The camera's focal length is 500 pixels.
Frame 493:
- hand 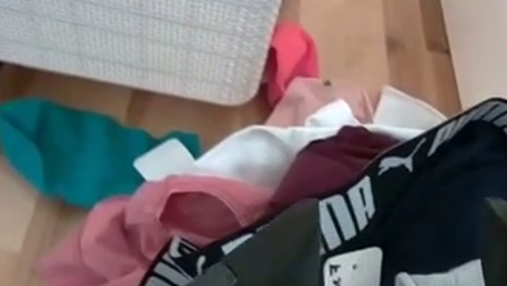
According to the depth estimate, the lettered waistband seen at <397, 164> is 9.6 inches from the camera.
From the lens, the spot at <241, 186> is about 11.7 inches away.
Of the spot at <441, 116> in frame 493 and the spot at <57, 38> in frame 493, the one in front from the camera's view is the spot at <57, 38> in frame 493.
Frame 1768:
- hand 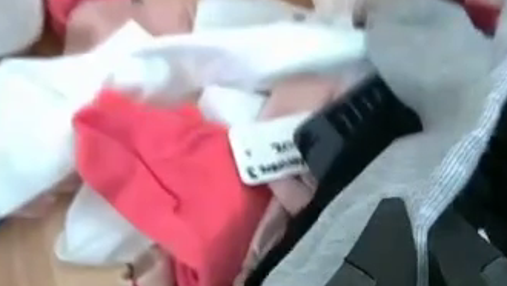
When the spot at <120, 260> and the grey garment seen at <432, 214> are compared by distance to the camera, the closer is the grey garment seen at <432, 214>.
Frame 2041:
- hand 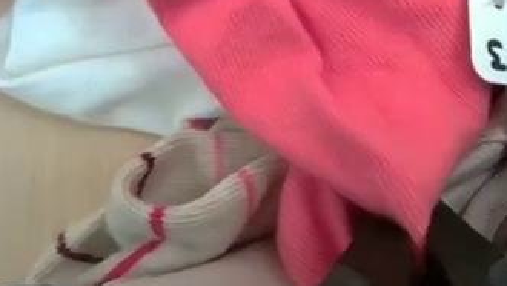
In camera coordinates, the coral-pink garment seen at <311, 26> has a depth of 4.0 inches.
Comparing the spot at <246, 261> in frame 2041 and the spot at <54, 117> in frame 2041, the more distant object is the spot at <54, 117> in frame 2041.
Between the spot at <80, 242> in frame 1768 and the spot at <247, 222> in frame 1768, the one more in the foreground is the spot at <247, 222> in frame 1768.
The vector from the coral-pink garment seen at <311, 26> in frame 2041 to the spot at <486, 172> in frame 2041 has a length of 2.0 inches.
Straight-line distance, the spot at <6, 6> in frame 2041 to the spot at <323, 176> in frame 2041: 4.1 inches.
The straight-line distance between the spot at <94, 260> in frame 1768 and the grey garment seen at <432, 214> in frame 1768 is 10.1 inches.
